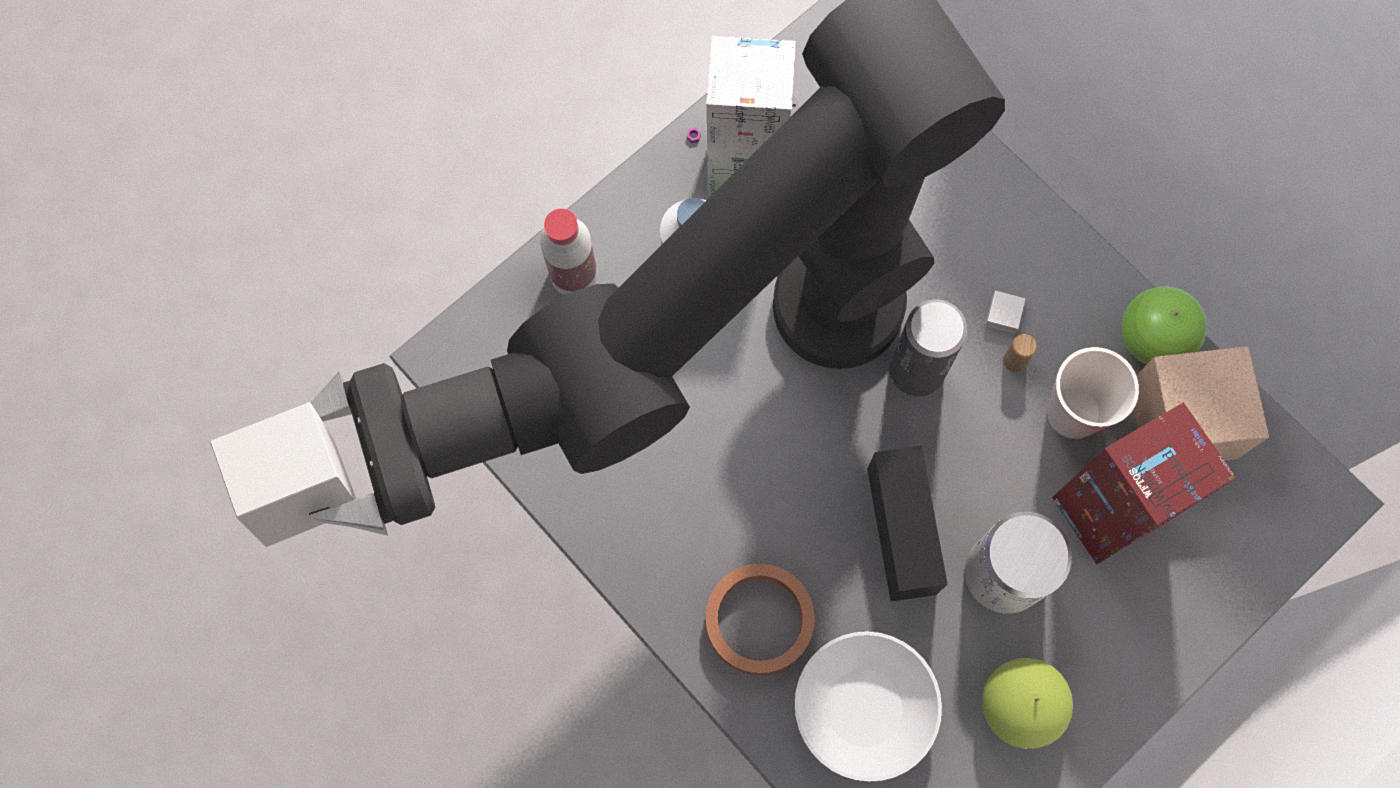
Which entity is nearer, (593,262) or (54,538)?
(593,262)

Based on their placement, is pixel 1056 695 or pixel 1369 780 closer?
pixel 1369 780

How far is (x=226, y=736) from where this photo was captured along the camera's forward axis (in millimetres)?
2080

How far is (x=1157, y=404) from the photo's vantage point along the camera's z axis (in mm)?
1324

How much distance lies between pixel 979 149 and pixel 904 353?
27.6 cm

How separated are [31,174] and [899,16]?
1.804 metres

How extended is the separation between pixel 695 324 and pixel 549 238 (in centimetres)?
33.3

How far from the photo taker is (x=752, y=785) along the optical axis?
2055 millimetres

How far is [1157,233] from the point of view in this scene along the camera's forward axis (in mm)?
1780

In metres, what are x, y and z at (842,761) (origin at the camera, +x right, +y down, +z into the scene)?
(0.124, 0.321, 1.289)

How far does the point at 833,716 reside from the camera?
131.6cm

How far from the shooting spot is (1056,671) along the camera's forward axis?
1.277 m

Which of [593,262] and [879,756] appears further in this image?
[593,262]

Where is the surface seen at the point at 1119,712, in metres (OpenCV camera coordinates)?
(0.374, 0.284, 1.318)

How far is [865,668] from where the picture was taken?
132.6cm

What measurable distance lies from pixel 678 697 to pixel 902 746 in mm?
825

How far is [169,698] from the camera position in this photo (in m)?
2.095

